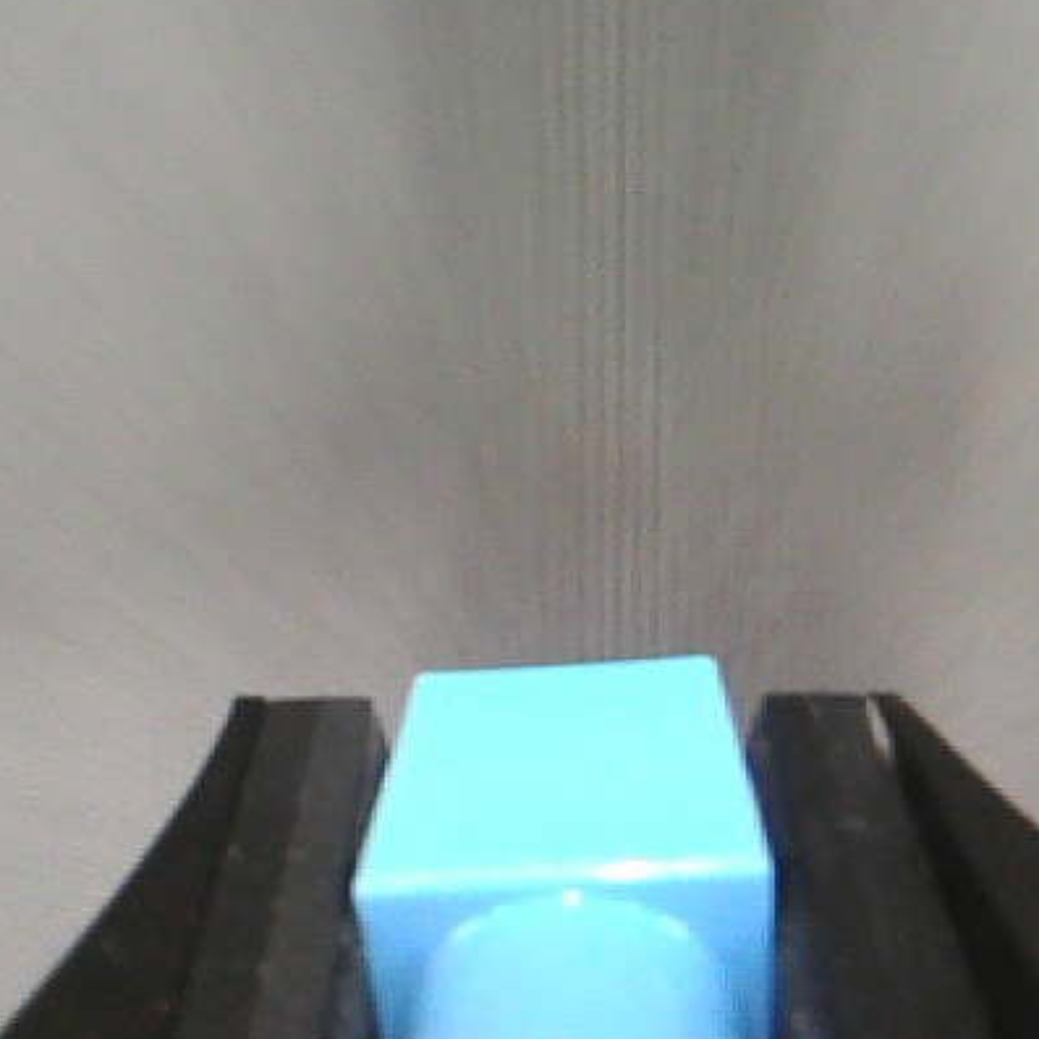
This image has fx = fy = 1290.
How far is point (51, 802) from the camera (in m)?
0.17
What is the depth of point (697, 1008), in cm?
8.1
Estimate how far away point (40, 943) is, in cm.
17.9
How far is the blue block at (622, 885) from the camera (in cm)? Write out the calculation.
True size ≈ 2.8 cm
Opposite edges: (354, 885), (770, 885)
Apparent size = 770 − 354 = 416 px
Depth = focal length × true size / apparent size = 1290 × 2.8 / 416 = 8.7 cm
